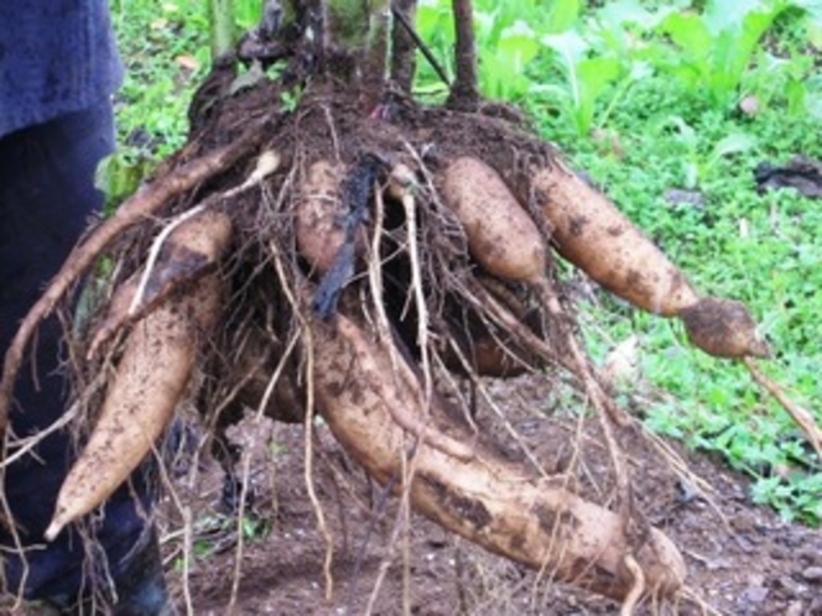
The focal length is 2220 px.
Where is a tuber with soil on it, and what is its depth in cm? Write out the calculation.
Position in the image: (479, 478)
Edges: (316, 366), (661, 596)
Size in pixels = √((661 − 316)² + (596 − 366)²) = 415 px
Real size ≈ 34.4 cm
Depth = focal length × real size / size in pixels = 2220 × 34.4 / 415 = 184.0 cm
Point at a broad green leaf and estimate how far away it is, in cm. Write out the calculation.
Position in the image: (593, 87)
Edges: (579, 134), (604, 57)
Size in pixels = √((604 − 579)² + (134 − 57)²) = 81 px
Real size ≈ 11.5 cm
Depth = focal length × real size / size in pixels = 2220 × 11.5 / 81 = 315.2 cm
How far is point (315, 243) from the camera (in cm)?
184.6
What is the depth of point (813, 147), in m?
3.159
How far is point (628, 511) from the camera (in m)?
1.838
